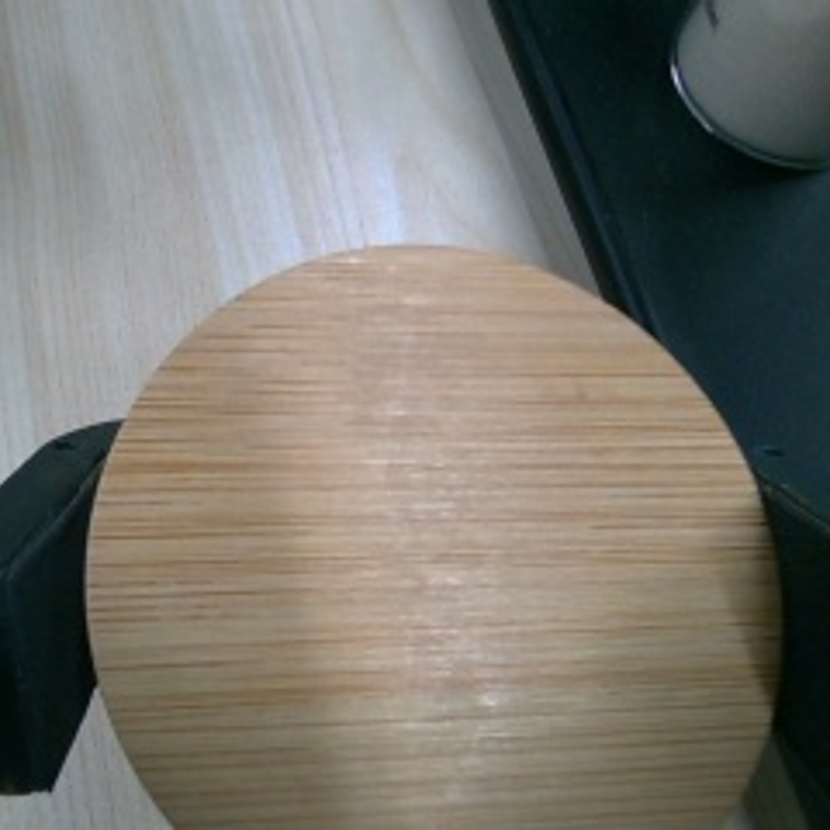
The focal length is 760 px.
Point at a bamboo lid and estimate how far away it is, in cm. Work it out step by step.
Position in the image: (434, 534)
Endpoints: (91, 537), (766, 537)
Apparent size = 766 - 91 = 675 px
Physical size: about 6.9 cm
Distance = focal length * physical size / apparent size = 760 * 6.9 / 675 = 7.8 cm
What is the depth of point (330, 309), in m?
0.08
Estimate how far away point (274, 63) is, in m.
0.26
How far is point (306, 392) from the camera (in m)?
0.07
